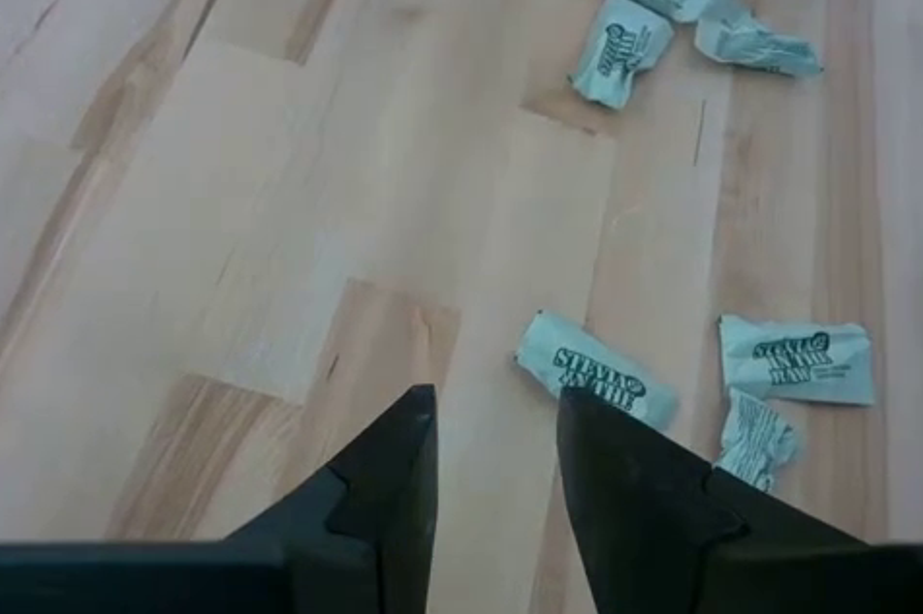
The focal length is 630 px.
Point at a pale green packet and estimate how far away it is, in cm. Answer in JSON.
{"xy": [759, 434], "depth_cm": 21.9}
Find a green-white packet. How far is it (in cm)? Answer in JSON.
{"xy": [565, 357], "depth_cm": 22.0}
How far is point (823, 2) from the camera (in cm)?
30.5
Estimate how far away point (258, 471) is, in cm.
19.7
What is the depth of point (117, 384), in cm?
19.9
